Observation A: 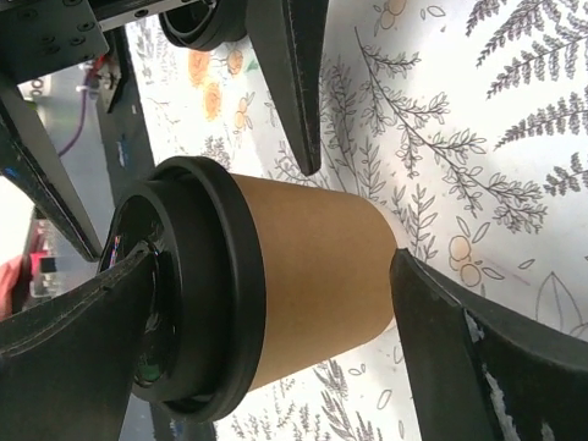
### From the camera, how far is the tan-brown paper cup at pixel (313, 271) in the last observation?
6.2 inches

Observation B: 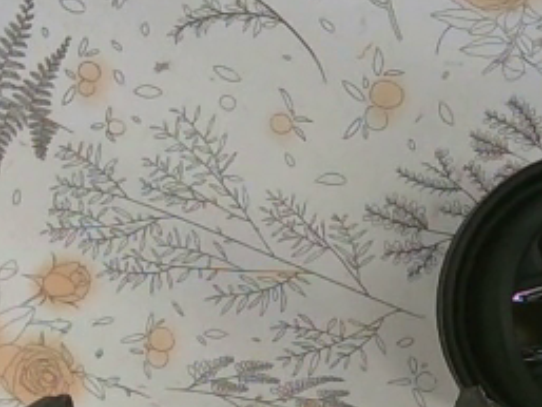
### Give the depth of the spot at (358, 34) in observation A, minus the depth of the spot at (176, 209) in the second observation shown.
-4.4 inches

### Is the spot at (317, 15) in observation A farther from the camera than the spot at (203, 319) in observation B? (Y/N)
N

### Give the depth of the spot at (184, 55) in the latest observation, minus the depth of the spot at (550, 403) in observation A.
10.6 inches

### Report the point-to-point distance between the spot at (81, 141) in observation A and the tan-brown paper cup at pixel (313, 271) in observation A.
23.4 inches

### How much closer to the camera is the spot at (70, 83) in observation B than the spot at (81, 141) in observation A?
12.5 inches

